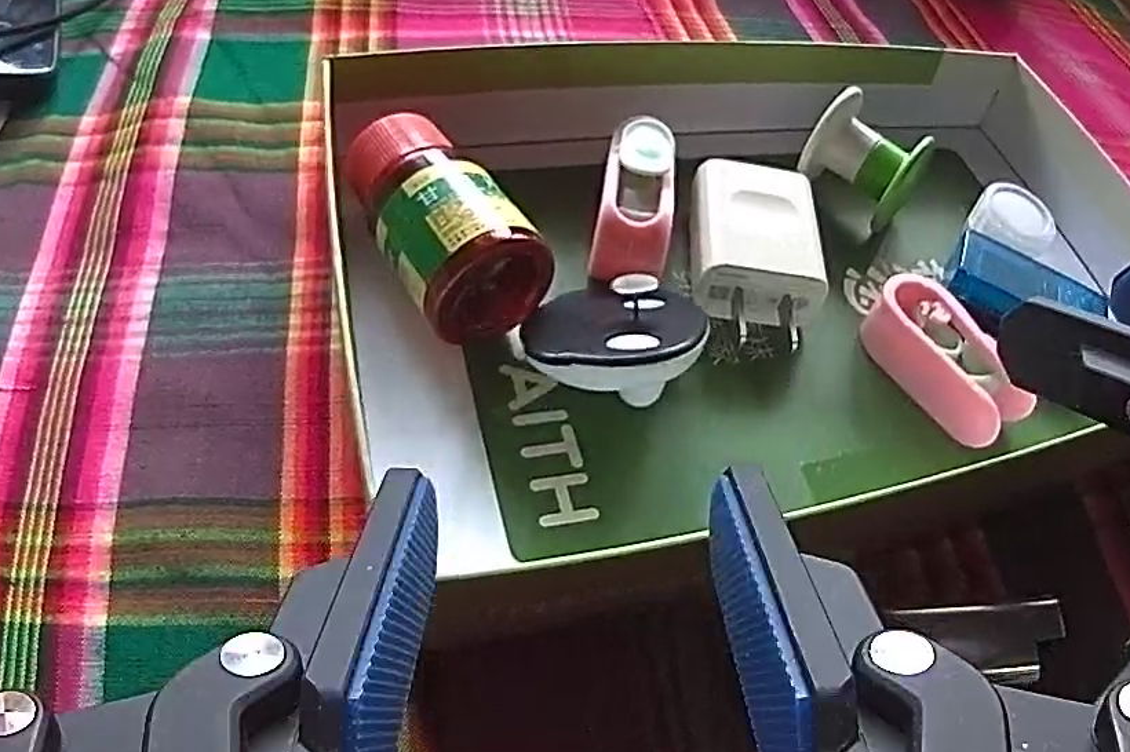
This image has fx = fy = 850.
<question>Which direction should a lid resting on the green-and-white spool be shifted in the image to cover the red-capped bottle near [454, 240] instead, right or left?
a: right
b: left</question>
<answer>b: left</answer>
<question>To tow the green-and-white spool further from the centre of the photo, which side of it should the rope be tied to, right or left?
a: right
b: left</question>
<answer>a: right</answer>
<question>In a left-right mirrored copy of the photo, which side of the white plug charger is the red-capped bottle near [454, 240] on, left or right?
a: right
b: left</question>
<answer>a: right</answer>
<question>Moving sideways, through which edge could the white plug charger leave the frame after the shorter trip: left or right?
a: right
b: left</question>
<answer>a: right</answer>
